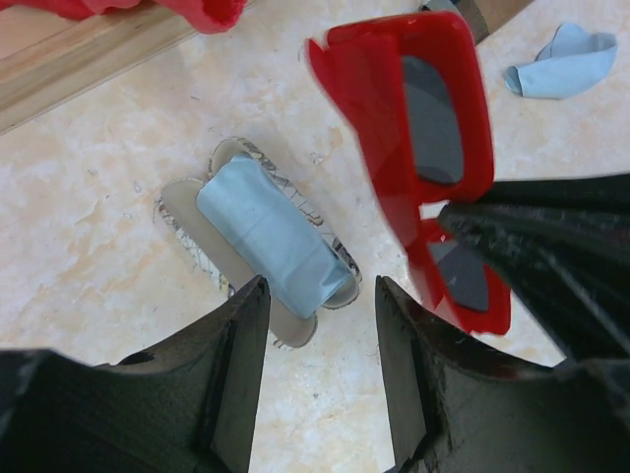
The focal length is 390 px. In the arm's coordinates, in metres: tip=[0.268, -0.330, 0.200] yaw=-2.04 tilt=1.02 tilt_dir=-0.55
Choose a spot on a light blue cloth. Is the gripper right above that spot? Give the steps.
Light blue cloth: pixel (578, 58)
Where the gripper would land: (302, 289)
Gap right in the image: about 0.246 m
Gap up in the image: about 0.202 m
Image right, in the arm's axes = (cos(yaw), sin(yaw)) = (cos(-2.04), sin(-2.04)) = (-0.452, -0.892)
Image up, in the arm's axes = (-sin(yaw), cos(yaw)) = (0.892, -0.452)
Move = gap right * image right + gap up * image up = 0.246 * (-0.452, -0.892) + 0.202 * (0.892, -0.452) = (0.069, -0.311) m
Goal = tip + move = (0.268, -0.330) + (0.069, -0.311) = (0.337, -0.641) m
Length of the move = sqrt(0.069^2 + (-0.311)^2) = 0.319 m
Lined up (within 0.02 m)? 0.319 >= 0.02, so no
